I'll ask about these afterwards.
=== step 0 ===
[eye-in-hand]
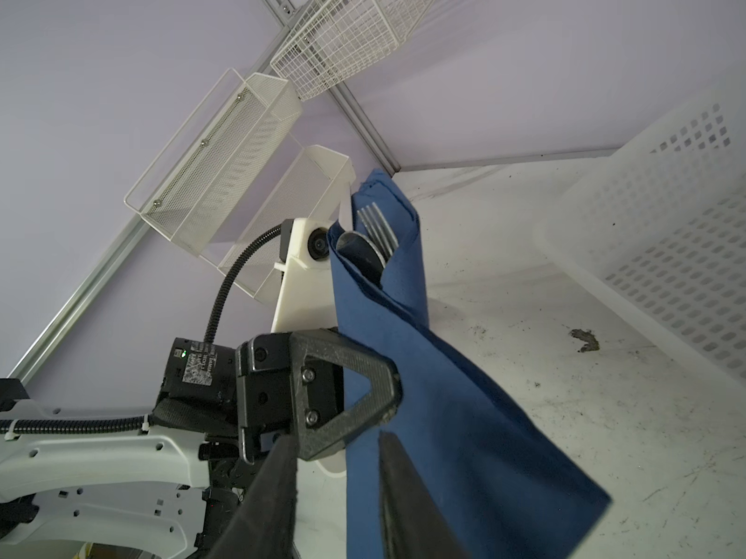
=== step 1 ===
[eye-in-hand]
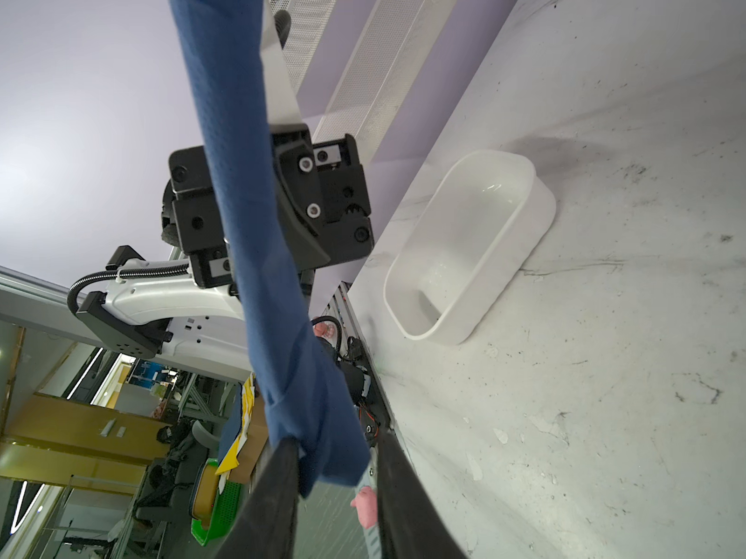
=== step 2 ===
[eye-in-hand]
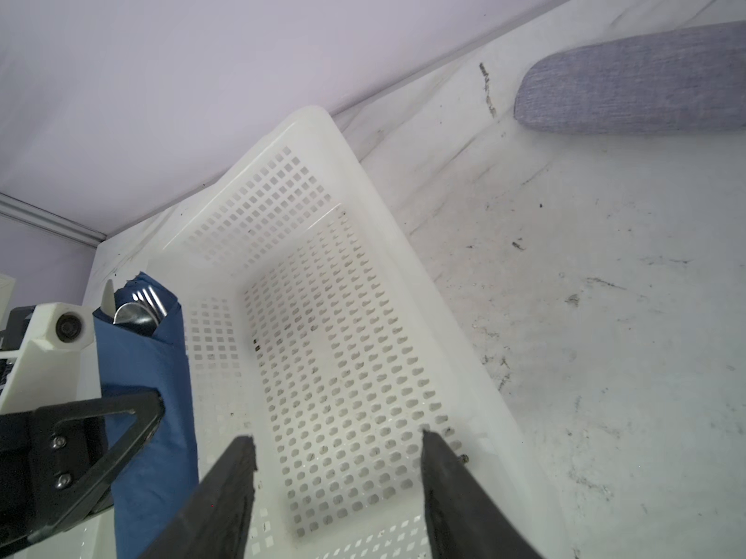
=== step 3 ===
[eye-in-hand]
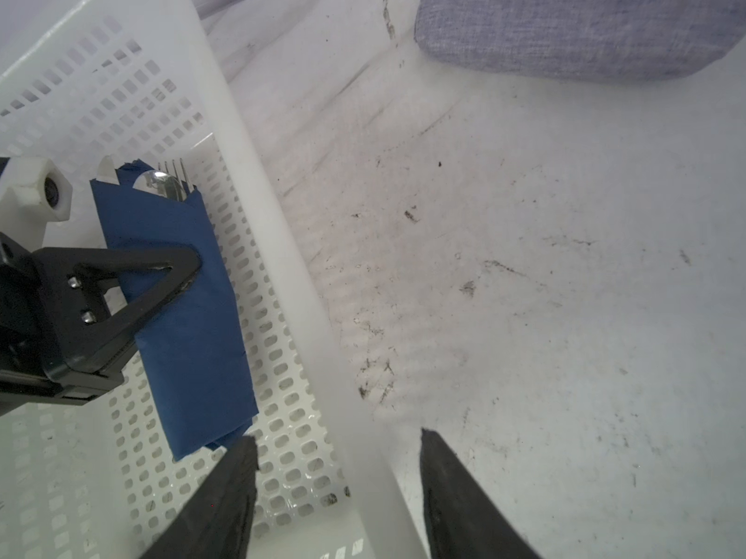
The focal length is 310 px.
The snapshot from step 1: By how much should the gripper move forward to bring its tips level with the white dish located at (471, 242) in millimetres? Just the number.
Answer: 364
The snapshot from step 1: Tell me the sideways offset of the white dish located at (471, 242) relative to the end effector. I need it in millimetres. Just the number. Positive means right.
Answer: 208
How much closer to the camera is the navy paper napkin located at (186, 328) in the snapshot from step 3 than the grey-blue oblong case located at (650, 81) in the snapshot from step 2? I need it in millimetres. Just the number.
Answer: 32
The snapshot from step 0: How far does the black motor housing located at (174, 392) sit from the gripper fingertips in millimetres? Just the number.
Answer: 176
